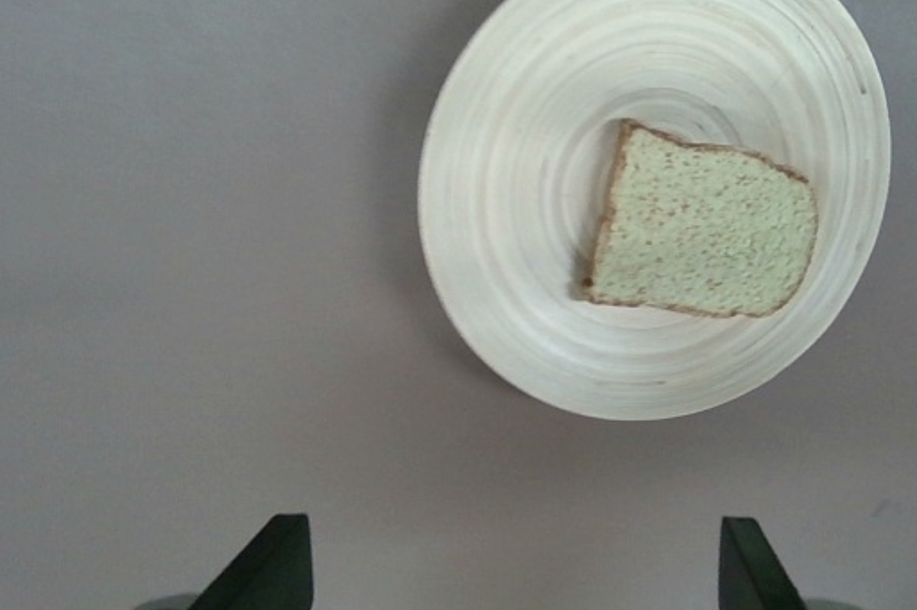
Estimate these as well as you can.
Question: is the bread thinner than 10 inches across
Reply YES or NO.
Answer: YES

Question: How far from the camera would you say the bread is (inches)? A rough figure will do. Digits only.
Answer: 18

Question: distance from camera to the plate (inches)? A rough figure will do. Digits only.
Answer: 17

